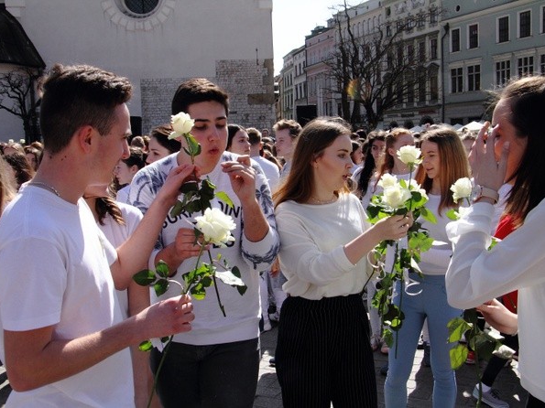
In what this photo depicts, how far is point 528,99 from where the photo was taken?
194 cm

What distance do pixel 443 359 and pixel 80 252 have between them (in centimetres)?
260

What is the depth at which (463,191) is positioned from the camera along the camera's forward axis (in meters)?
2.69

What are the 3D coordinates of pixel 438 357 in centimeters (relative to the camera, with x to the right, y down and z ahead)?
(107, 99, 353)

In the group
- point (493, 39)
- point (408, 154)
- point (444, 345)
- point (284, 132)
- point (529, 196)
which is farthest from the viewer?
point (493, 39)

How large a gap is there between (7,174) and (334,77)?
1526 inches

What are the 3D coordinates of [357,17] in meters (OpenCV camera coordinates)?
(9.82, -21.48, 63.37)

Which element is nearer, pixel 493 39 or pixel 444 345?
pixel 444 345

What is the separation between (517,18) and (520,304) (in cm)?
4635

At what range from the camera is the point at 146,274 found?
2.00 metres

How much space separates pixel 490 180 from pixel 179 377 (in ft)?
5.58

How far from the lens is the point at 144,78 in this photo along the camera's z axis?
79.6ft

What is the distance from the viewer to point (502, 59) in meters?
43.6

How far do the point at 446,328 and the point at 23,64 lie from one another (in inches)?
926

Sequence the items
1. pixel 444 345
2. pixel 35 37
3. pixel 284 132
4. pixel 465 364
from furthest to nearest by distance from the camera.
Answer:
pixel 35 37
pixel 284 132
pixel 465 364
pixel 444 345

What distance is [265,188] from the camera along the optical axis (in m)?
2.90

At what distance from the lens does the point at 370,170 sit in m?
7.02

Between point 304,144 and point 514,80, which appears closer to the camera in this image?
point 514,80

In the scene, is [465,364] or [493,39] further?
[493,39]

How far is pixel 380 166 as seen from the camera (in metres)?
6.13

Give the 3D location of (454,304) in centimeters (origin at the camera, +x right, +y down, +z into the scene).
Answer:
(67, 37, 200)

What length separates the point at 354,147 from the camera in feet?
28.7

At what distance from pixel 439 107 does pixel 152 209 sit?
50.0 m
